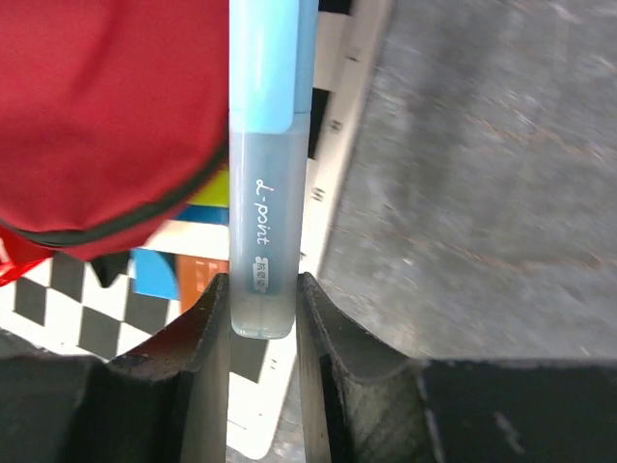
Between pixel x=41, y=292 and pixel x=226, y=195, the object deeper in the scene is pixel x=41, y=292.
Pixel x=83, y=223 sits 0.182 m from the camera.
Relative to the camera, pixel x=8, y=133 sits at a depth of 0.208 m.
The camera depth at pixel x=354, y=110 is 0.219 m.
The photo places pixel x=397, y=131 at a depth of 0.217 m.
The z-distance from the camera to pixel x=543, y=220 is 0.206 m.
